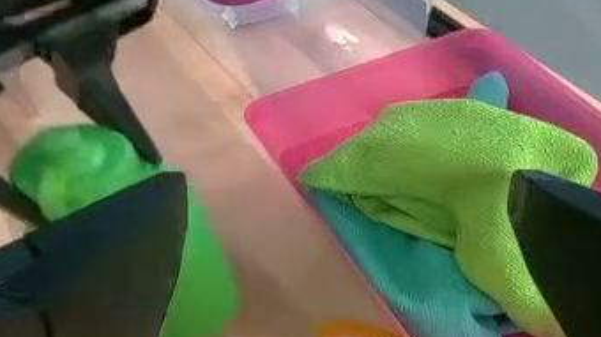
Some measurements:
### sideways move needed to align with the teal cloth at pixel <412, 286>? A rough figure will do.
right: 2 inches

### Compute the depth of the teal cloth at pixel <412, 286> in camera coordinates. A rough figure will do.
12 inches

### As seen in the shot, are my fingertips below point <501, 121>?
yes

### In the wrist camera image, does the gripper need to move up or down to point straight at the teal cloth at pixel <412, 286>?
down

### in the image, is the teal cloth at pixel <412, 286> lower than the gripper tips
yes

